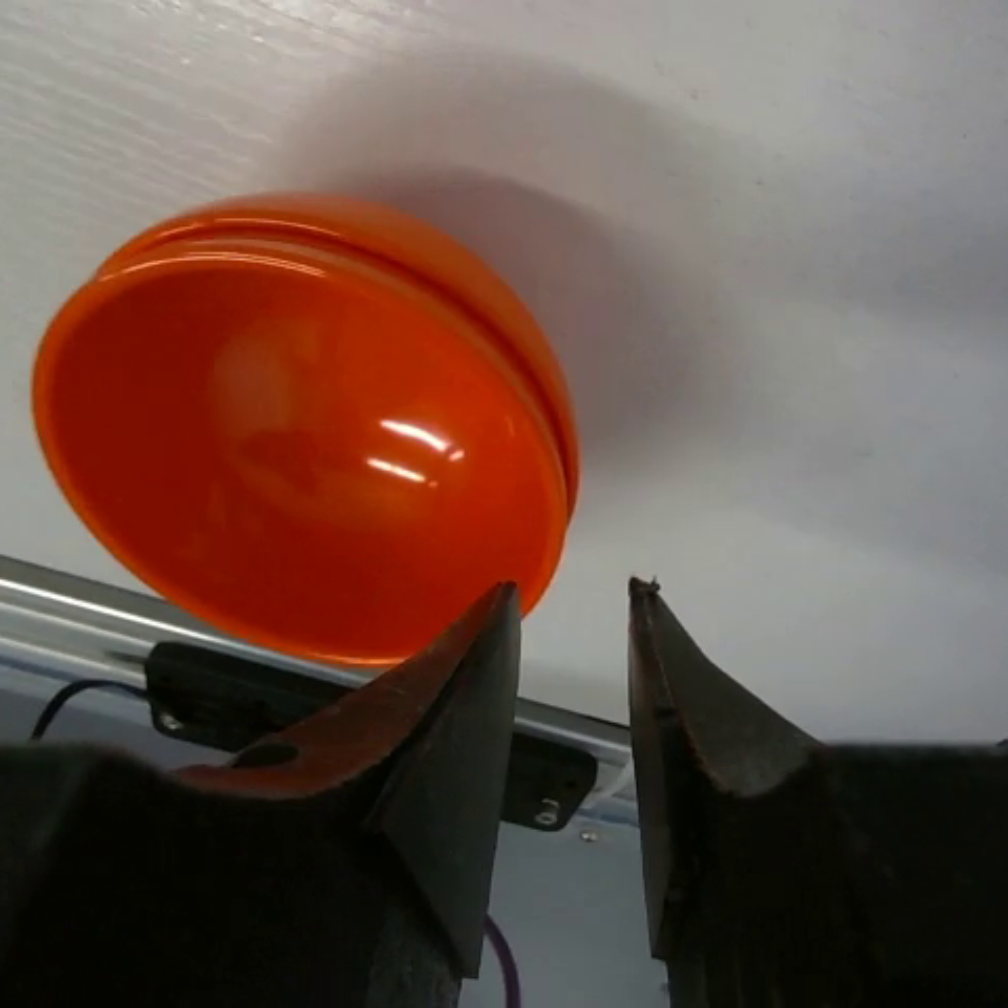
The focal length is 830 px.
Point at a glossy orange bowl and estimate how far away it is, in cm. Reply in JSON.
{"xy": [301, 410], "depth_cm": 20.6}
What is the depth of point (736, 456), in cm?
24.5
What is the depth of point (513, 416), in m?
0.156
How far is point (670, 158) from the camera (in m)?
0.186
